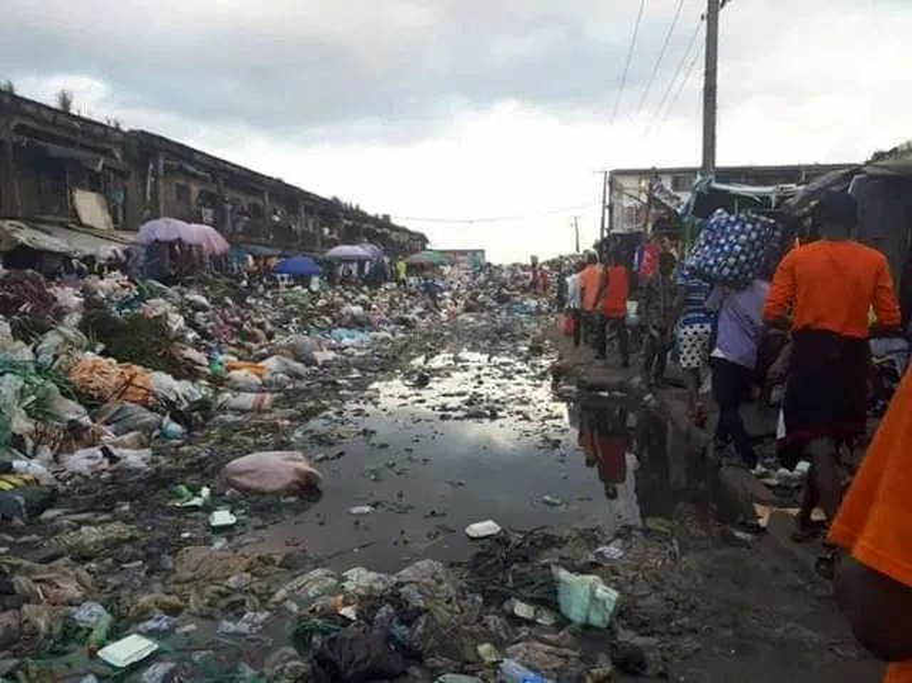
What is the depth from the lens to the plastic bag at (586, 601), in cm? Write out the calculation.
Edge pixels: (556, 597), (619, 597)
Real span across the view ≈ 29.5 cm
Apparent span = 619 − 556 = 63 px
Focal length ≈ 760 px
Distance = focal length × real span / apparent span = 760 × 29.5 / 63 = 355.9 cm
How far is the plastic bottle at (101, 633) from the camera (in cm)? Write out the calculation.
Edge pixels: (108, 612), (91, 653)
Real span across the view ≈ 20.2 cm
Apparent span = √((108 − 91)² + (653 − 612)²) = 44 px
Distance = focal length × real span / apparent span = 760 × 20.2 / 44 = 348.9 cm
